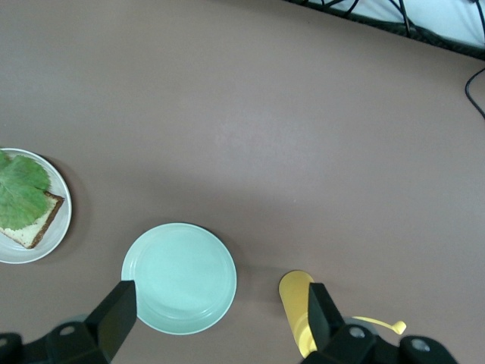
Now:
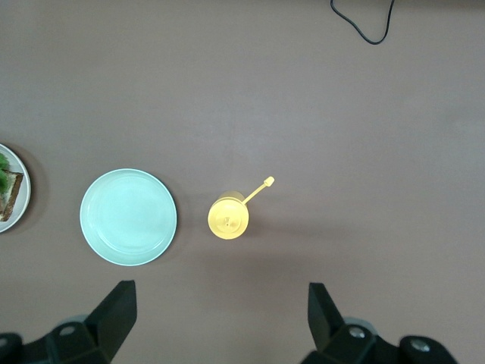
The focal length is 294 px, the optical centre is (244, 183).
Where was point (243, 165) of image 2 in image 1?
[321, 245]
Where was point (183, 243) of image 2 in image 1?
[231, 316]
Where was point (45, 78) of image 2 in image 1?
[114, 94]
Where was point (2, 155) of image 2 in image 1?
[45, 172]
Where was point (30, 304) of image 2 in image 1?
hidden
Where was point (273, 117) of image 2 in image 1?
[367, 200]
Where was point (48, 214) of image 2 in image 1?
[83, 249]
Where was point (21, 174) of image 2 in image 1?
[62, 199]
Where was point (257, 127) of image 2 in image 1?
[347, 206]
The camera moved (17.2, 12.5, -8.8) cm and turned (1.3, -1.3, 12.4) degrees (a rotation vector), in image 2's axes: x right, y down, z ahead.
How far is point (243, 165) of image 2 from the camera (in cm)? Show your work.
Same point in image 1: (321, 245)
Lens distortion: small
Without the rotation = (321, 245) rotated by (-1.3, 1.3, -12.4) degrees = (341, 233)
Shift in x = 341 − 243 = 98 px
Pixels from centre = 341 − 244 = 97 px
Depth = (focal length × move right − pixels from centre × move ahead) ÷ shift = (294 × 17.2 − 97 × (-8.8)) ÷ 98 = (5056.8 − (-853.6)) ÷ 98 = 5910.4 ÷ 98 = 60.3 cm
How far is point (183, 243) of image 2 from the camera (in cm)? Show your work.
Same point in image 1: (231, 316)
Lens distortion: small
Without the rotation = (231, 316) rotated by (-1.3, 1.3, -12.4) degrees = (267, 323)
Shift in x = 267 − 183 = 84 px
Pixels from centre = 267 − 244 = 23 px
Depth = (focal length × move right − pixels from centre × move ahead) ÷ shift = (294 × 17.2 − 23 × (-8.8)) ÷ 84 = (5056.8 − (-202.4)) ÷ 84 = 5259.2 ÷ 84 = 62.6 cm
